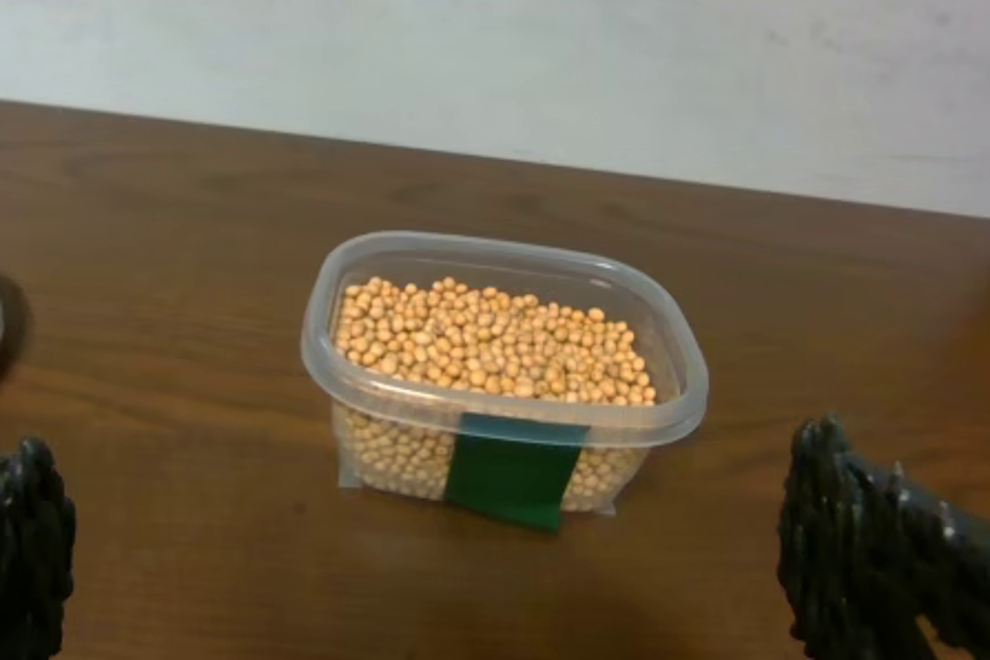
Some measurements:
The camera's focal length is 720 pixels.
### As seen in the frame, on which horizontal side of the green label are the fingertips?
left

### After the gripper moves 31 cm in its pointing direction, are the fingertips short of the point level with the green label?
nope

